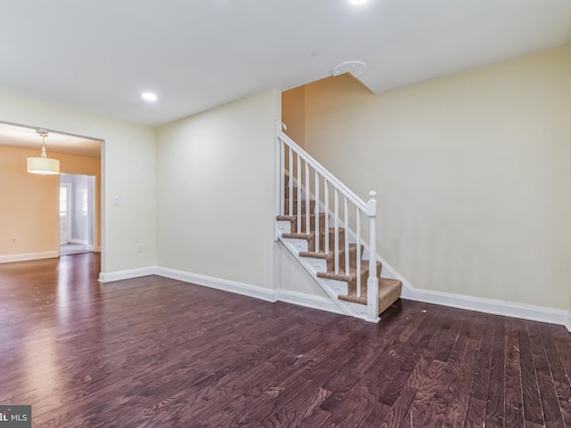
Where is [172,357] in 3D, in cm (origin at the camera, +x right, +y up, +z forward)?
(-78, -98, 203)

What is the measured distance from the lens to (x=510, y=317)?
8.95ft

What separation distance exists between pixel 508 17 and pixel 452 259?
2070 mm

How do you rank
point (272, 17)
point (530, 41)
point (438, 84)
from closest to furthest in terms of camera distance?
point (272, 17), point (530, 41), point (438, 84)

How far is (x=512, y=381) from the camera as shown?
5.65 ft

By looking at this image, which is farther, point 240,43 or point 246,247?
point 246,247

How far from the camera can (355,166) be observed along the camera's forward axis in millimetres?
3658

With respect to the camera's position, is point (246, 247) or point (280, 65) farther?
point (246, 247)

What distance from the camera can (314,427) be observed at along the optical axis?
4.47 ft

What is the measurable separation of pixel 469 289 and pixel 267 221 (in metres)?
2.16

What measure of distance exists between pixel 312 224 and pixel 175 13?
2.41 m

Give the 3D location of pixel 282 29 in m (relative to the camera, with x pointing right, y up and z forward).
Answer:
(-0.02, 1.36, 2.20)

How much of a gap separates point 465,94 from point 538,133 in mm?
735

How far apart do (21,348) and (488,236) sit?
13.1 ft

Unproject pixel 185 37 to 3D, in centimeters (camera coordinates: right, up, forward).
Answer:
(-78, 137, 229)

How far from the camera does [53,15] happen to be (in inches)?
79.1

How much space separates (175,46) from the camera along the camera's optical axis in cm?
242

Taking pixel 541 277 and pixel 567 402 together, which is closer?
pixel 567 402

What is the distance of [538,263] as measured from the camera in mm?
2649

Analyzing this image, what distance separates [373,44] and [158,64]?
74.9 inches

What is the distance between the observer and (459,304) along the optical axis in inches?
118

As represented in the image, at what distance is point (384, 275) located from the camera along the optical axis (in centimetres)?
344

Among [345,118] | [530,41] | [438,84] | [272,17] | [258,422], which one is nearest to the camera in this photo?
[258,422]
